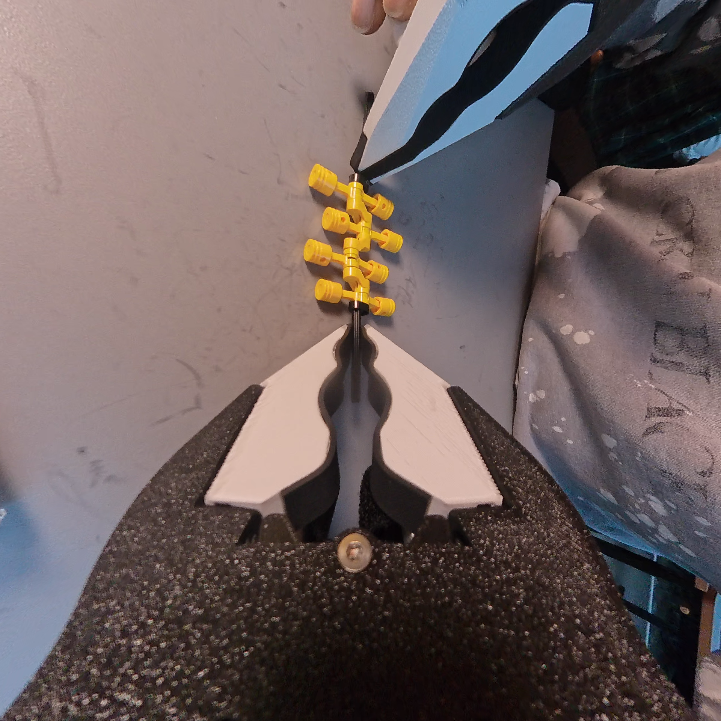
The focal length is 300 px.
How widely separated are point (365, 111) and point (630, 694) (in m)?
0.21

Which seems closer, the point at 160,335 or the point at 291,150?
the point at 160,335

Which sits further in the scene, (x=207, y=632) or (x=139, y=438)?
(x=139, y=438)

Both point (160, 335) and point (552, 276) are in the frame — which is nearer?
point (160, 335)

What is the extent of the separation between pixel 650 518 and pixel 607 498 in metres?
0.03

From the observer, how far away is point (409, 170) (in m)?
0.18

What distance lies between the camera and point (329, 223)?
0.454 feet

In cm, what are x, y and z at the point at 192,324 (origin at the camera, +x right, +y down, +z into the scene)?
(-6.3, -1.4, 11.4)

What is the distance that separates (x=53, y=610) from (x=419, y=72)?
218 mm

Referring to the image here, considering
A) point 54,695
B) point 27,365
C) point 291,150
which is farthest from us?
point 291,150

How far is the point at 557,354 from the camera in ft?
0.76

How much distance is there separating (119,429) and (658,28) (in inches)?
17.74

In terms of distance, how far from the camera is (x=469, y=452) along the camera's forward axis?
0.07m

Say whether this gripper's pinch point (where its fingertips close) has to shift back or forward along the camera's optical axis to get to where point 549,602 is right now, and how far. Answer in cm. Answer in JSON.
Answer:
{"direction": "back", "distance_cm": 10.6}

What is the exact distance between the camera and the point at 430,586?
48 millimetres

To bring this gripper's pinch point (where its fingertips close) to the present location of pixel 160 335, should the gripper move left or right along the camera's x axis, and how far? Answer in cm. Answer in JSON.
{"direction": "left", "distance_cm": 7.1}

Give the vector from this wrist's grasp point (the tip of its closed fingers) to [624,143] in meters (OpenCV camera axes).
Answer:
(1.055, -0.853, 1.055)

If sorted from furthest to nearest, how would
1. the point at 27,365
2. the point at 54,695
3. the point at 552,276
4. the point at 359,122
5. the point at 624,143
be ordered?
the point at 624,143 > the point at 552,276 > the point at 359,122 > the point at 27,365 > the point at 54,695

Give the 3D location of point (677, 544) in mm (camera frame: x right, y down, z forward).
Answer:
(203, 118, 193)

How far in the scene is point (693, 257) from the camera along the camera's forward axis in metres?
0.19

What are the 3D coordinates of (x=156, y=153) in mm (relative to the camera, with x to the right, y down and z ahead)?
(-70, -71, 104)

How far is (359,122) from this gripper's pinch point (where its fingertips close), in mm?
107

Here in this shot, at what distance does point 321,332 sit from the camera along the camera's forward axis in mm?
147

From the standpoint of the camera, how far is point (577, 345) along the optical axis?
0.710ft

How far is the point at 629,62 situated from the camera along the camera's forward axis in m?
0.28

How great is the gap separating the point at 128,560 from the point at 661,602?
13.779 ft

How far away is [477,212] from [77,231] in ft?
0.73
